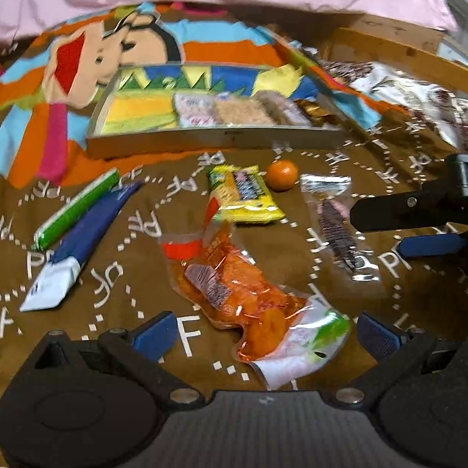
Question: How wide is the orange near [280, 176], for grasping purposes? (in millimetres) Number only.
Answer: 34

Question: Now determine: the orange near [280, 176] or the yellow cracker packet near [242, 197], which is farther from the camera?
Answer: orange

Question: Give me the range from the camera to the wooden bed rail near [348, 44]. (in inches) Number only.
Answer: 25.2

